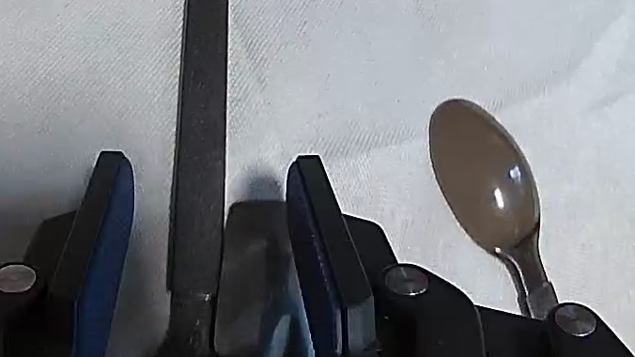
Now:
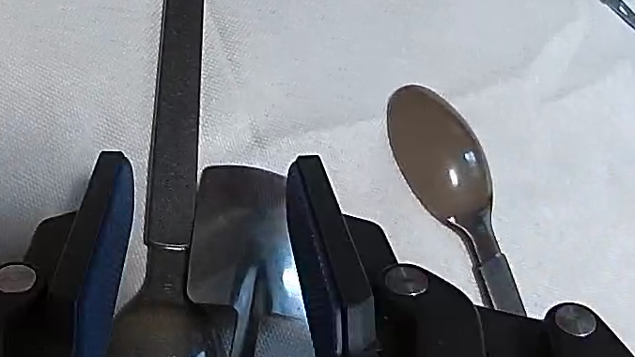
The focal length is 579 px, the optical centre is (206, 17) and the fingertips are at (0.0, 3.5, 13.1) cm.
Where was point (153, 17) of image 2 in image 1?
[172, 33]
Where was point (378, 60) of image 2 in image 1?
[417, 72]
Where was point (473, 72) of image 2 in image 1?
[517, 81]
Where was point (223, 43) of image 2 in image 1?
[249, 61]
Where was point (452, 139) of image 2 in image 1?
[496, 155]
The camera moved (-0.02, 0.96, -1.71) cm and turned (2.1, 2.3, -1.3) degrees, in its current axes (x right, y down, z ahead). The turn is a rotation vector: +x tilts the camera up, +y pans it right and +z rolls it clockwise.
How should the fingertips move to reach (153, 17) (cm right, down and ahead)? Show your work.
In image 1: (172, 33)
Lens distortion: small
With the camera's turn undone = (172, 33) rotated by (-2.1, -2.3, 1.3) degrees = (148, 53)
Shift in y = 53 - 17 = 36 px
Pixels from centre = 53 - 17 = 36 px
Depth = (focal length * move down - pixels from centre * move ahead) / shift = (579 * 0.96 - 36 * (-1.71)) / 36 = (555.84 - (-61.56)) / 36 = 617.4 / 36 = 17.1 cm
Right of the camera = (x - centre x) * depth / focal length = (153 - 206) * 17.1 / 579 = -1.6 cm
Down from the camera = (y - centre y) * depth / focal length = (17 - 17) * 17.1 / 579 = 0.0 cm
From the fingertips = (right, down, depth) - fingertips = (-1.6, 0.0, 17.1) - (0.0, 3.5, 13.1) = (-1.6, -3.5, 4.0) cm
Between the fingers? no
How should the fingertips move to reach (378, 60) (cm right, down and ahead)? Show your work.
In image 1: (417, 72)
Lens distortion: small
With the camera's turn undone = (417, 72) rotated by (-2.1, -2.3, 1.3) degrees = (390, 97)
Shift in y = 97 - 60 = 37 px
Pixels from centre = 97 - 17 = 80 px
Depth = (focal length * move down - pixels from centre * move ahead) / shift = (579 * 0.96 - 80 * (-1.71)) / 37 = (555.84 - (-136.8)) / 37 = 692.64 / 37 = 18.7 cm
Right of the camera = (x - centre x) * depth / focal length = (378 - 206) * 18.7 / 579 = 5.6 cm
Down from the camera = (y - centre y) * depth / focal length = (60 - 17) * 18.7 / 579 = 1.4 cm
From the fingertips = (right, down, depth) - fingertips = (5.6, 1.4, 18.7) - (0.0, 3.5, 13.1) = (5.6, -2.1, 5.6) cm
Between the fingers? no
